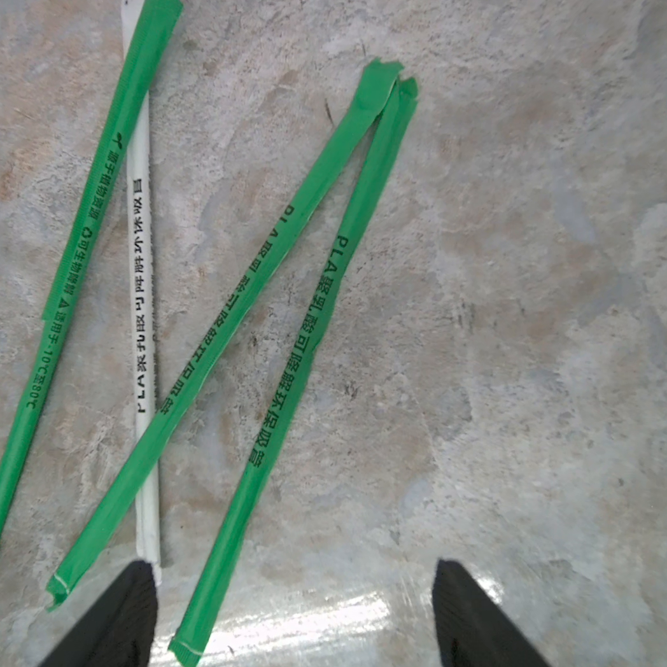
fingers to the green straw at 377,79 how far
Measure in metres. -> Approximately 0.165m.
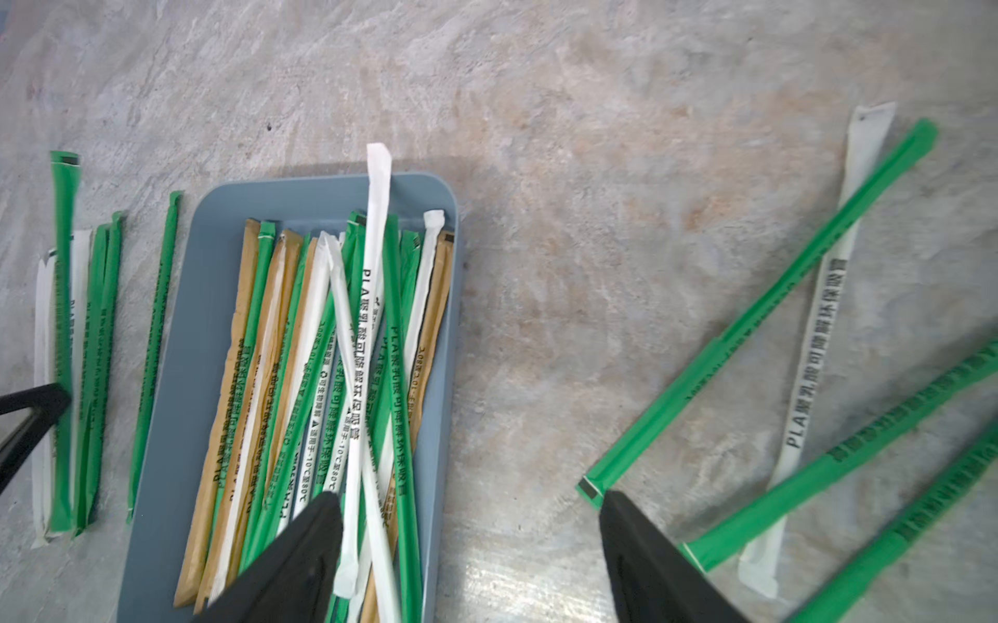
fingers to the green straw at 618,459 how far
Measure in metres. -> Approximately 0.119m.
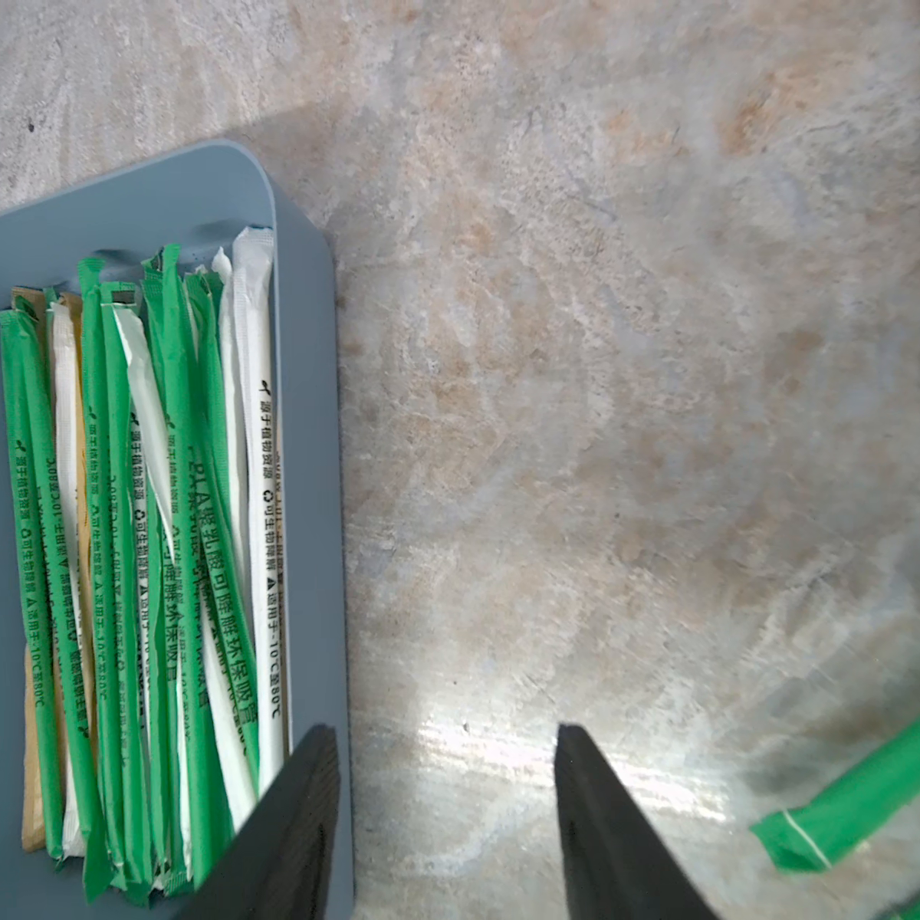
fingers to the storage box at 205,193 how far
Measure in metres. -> Approximately 0.182m.
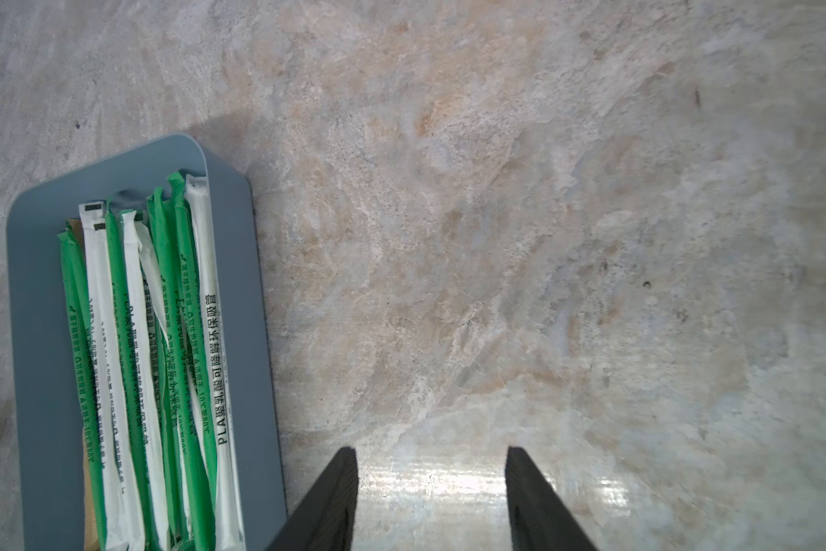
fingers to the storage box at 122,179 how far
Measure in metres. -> Approximately 0.290m.
